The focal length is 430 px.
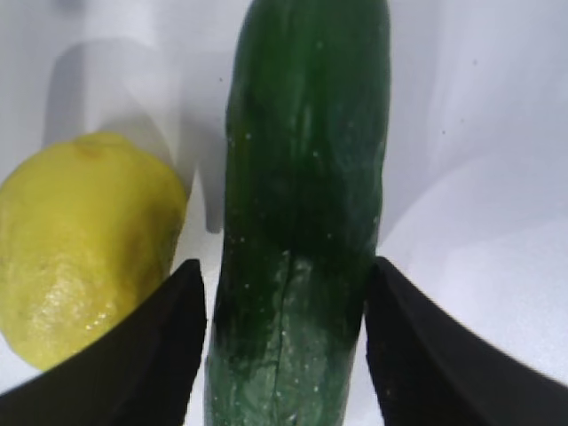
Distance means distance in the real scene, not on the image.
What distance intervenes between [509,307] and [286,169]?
104mm

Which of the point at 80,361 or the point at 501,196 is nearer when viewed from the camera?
the point at 80,361

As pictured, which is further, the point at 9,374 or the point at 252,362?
the point at 9,374

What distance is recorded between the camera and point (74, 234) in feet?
0.34

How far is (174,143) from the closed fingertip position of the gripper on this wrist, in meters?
0.06

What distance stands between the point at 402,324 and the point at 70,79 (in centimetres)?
11.6

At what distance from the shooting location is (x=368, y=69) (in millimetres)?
90

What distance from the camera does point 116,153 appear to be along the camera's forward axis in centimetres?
11.5

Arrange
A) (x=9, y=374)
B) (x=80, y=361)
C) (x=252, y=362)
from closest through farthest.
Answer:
1. (x=80, y=361)
2. (x=252, y=362)
3. (x=9, y=374)

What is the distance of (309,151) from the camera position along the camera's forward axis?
8.9cm

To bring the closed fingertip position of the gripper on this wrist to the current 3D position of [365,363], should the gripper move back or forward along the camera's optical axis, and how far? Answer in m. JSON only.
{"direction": "forward", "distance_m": 0.043}

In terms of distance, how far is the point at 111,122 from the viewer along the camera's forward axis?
135mm

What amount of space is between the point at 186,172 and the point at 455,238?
0.290 ft

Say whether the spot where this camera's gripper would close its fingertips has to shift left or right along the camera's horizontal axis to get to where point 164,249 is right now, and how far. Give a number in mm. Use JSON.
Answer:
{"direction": "left", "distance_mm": 32}

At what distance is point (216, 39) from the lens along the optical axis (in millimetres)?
123

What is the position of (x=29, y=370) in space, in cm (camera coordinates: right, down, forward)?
(-10.6, 7.2, 18.1)

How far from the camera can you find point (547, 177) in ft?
0.42

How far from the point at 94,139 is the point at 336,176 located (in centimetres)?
7.4

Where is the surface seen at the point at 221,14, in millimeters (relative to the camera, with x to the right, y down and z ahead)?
(-18, -50, 120)

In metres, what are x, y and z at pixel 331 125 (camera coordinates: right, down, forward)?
(0.009, -0.015, 0.089)

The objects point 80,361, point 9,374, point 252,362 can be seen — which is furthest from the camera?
point 9,374

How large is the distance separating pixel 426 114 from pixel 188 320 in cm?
8.6

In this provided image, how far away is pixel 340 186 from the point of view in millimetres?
93

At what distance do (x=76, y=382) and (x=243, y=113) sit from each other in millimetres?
57

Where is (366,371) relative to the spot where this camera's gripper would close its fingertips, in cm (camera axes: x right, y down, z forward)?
(3.1, 4.0, 4.4)

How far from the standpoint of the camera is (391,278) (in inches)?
4.06
